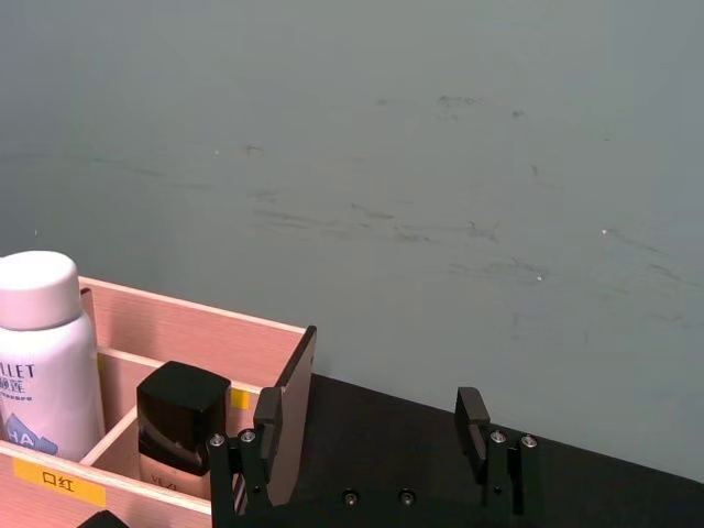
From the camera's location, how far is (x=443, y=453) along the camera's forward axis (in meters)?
0.376

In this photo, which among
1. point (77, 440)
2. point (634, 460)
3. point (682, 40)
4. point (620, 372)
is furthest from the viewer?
point (634, 460)

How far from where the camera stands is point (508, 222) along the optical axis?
1.202 feet

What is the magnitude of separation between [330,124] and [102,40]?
0.776ft

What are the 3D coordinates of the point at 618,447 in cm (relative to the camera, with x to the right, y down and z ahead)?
(25.8, 17.5, 41.1)

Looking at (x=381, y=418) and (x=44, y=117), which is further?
(x=44, y=117)

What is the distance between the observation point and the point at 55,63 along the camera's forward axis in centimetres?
42.6

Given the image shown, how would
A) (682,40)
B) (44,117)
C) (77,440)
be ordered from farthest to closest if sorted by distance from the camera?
(44,117) > (682,40) > (77,440)

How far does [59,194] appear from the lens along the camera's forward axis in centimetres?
48.0

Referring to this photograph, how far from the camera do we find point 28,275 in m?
0.196

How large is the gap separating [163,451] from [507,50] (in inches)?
13.67

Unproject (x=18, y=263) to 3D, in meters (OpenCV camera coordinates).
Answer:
(-0.154, 0.000, 0.200)

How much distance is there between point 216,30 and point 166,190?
0.162 m

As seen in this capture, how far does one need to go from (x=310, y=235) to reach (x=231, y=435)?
0.214 m

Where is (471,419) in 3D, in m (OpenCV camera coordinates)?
(0.041, 0.052, 0.145)

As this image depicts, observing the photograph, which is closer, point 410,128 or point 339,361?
point 410,128

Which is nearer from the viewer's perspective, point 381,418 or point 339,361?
point 381,418

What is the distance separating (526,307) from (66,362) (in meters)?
0.346

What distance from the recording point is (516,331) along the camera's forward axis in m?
0.398

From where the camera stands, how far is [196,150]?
419mm

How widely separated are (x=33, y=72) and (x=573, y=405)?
62.7 cm

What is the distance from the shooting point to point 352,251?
0.412 meters

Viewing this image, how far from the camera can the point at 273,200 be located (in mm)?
416
